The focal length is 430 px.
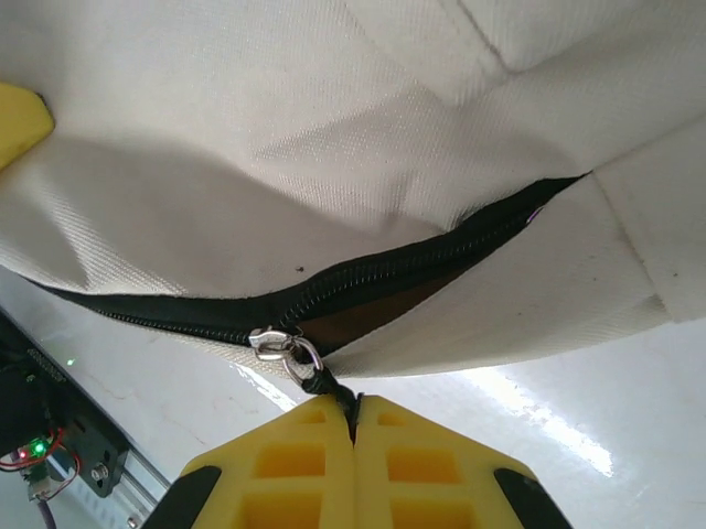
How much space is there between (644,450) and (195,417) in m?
0.244

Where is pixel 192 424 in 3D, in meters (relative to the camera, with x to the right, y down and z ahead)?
(-0.103, 0.107, 0.283)

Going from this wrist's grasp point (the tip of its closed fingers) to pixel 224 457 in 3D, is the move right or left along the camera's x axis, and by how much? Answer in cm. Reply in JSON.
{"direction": "left", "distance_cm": 2.1}

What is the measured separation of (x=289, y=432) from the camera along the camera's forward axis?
0.074 meters

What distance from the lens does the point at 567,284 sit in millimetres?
128

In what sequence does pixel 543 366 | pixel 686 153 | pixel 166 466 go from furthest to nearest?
pixel 166 466
pixel 543 366
pixel 686 153

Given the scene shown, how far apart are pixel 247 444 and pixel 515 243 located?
0.324 ft

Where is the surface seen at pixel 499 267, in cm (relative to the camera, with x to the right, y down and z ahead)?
(4.5, 0.1, 13.0)

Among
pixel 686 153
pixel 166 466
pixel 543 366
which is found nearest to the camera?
pixel 686 153

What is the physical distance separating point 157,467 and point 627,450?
30.1 centimetres

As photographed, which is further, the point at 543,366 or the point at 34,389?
the point at 34,389

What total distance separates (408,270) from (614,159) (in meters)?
0.072

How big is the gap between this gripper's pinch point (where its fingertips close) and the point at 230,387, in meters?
0.184

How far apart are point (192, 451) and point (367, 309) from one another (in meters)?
0.228

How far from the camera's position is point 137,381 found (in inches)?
11.86

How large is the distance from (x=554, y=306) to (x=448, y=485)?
0.276 feet

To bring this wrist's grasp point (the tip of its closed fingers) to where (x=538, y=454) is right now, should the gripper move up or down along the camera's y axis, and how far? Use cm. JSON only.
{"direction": "down", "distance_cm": 4.6}

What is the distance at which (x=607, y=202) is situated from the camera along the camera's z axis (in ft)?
0.430

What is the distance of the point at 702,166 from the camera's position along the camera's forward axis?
0.395ft

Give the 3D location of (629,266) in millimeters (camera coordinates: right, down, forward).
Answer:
(83, 1, 128)

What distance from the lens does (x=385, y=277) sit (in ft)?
0.408

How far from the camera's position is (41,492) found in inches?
14.10

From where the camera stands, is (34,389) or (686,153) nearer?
(686,153)

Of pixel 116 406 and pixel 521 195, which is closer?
pixel 521 195

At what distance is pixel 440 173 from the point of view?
14.9 centimetres

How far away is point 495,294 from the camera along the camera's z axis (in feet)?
0.417

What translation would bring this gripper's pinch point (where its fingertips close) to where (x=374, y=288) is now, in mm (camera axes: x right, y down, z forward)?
(6, -27, 30)
